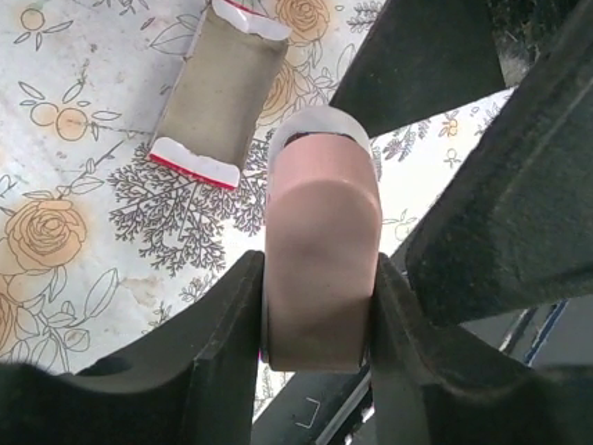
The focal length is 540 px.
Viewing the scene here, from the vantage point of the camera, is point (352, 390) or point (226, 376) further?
point (352, 390)

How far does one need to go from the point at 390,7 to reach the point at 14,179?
149mm

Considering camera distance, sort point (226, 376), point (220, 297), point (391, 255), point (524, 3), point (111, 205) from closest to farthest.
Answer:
point (226, 376)
point (220, 297)
point (524, 3)
point (111, 205)
point (391, 255)

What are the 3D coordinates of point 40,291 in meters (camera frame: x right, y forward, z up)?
(-0.095, 0.206, -0.025)

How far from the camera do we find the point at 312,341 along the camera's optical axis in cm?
12.1

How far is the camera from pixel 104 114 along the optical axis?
0.21 m

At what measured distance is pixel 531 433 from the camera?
1.34 inches

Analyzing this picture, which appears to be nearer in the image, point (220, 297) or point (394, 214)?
point (220, 297)

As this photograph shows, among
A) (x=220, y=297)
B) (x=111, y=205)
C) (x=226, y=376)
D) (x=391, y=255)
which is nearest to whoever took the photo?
(x=226, y=376)

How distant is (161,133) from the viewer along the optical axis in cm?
21.9

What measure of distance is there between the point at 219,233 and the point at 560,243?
0.575 ft

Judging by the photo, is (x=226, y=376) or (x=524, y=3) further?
(x=524, y=3)

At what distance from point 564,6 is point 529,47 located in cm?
1.5

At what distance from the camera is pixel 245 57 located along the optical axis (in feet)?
0.78

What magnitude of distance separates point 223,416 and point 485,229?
0.04 m

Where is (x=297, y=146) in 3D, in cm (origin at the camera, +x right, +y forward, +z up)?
(0.0, 10.4, 1.5)

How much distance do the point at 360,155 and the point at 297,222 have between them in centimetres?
1.8

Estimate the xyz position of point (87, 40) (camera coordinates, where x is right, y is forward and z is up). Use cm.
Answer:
(-8.2, 21.3, 7.2)

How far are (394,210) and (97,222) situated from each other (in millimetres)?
136

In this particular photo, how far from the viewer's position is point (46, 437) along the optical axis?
0.04m

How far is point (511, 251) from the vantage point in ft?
0.23

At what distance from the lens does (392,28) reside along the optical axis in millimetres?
145

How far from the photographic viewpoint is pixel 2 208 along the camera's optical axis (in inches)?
7.92
